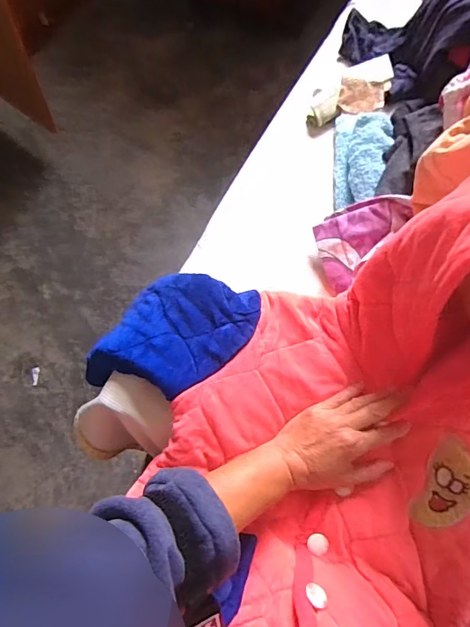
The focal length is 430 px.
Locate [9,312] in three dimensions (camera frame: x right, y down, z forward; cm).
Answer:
(-55.9, 0.2, 103.4)

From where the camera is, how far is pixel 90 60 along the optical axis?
1.725m

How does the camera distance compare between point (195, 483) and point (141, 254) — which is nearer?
point (195, 483)

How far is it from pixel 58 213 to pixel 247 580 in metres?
1.072

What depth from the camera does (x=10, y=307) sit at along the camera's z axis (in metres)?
1.036

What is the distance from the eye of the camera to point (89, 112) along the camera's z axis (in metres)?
1.345

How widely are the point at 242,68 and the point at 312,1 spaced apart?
0.268 metres

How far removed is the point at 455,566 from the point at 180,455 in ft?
0.957

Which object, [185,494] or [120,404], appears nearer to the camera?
[185,494]

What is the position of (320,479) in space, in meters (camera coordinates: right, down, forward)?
(0.087, 0.172, 0.436)

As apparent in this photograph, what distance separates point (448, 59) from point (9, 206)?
1.046 meters

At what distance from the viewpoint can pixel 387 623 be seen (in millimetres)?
384

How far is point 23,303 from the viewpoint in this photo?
1047 millimetres

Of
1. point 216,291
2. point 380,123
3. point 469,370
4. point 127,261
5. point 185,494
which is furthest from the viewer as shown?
point 127,261

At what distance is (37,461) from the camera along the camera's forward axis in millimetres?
882

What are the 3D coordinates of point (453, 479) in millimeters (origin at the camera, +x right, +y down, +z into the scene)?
(222, 173, 448)

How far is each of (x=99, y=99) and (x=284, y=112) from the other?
34.72 inches

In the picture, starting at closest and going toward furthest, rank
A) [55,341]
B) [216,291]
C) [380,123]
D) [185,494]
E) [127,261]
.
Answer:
[185,494]
[216,291]
[380,123]
[55,341]
[127,261]

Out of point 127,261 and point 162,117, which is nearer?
point 127,261

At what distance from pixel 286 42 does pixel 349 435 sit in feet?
4.607

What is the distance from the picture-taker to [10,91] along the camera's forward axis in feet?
4.148

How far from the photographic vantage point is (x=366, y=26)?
0.755m

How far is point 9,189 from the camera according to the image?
121.3 centimetres
